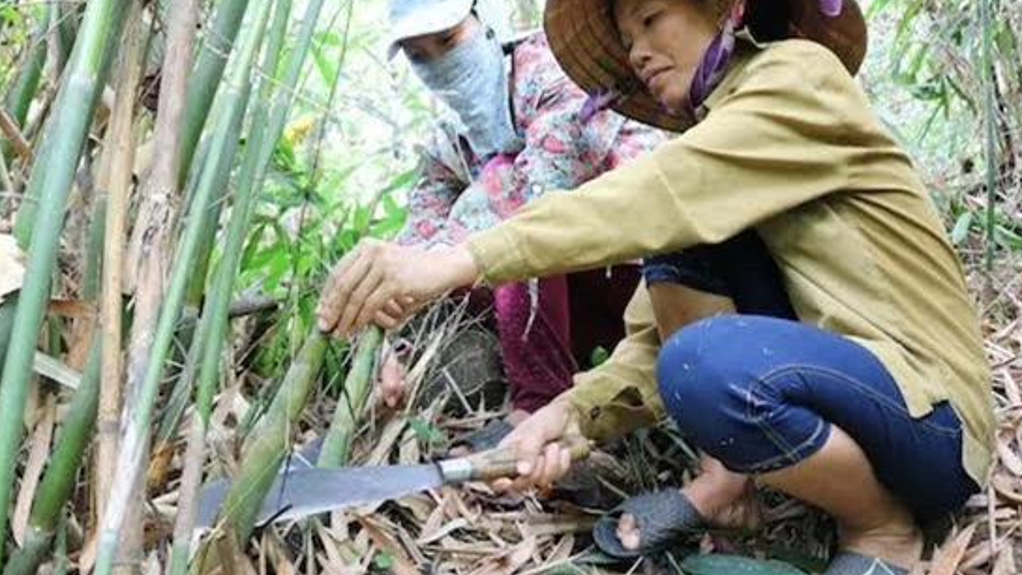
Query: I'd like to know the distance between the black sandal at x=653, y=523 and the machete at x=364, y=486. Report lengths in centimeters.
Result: It's about 45 centimeters.
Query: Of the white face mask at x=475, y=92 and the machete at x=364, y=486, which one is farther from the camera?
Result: The white face mask, by depth.
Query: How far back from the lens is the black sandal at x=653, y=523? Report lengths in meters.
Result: Close to 2.69 meters.
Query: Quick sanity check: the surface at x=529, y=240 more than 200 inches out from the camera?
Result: no
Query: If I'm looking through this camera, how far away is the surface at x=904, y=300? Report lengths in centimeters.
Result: About 263 centimeters.
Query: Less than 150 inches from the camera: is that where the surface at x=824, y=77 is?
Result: yes
